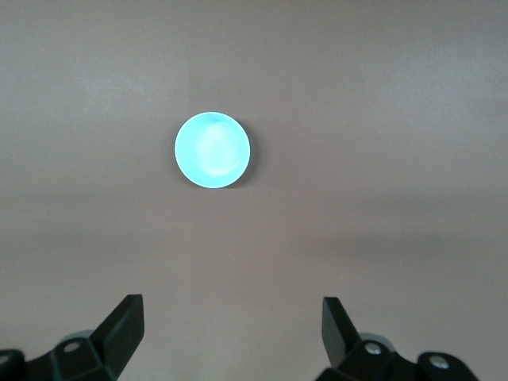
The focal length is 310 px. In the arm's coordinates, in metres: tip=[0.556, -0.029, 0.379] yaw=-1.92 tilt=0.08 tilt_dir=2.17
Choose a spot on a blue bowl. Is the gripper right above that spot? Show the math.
Blue bowl: at (213, 149)
Spot straight below the gripper: (257, 187)
Offset right in the picture ≈ -0.075 m
Offset up in the picture ≈ 0.066 m
Picture right, in the arm's axes = (cos(yaw), sin(yaw)) = (cos(-1.92), sin(-1.92)) = (-0.342, -0.940)
Picture up, in the arm's axes = (-sin(yaw), cos(yaw)) = (0.940, -0.342)
Move = offset right × picture right + offset up × picture up = -0.075 × (-0.342, -0.940) + 0.066 × (0.940, -0.342) = (0.088, 0.048) m
Target = tip + move = (0.556, -0.029) + (0.088, 0.048) = (0.644, 0.019) m
Length of the move = √(0.088² + 0.048²) = 0.100 m
Lined up (within 0.02 m)? 0.100 ≥ 0.02, so no
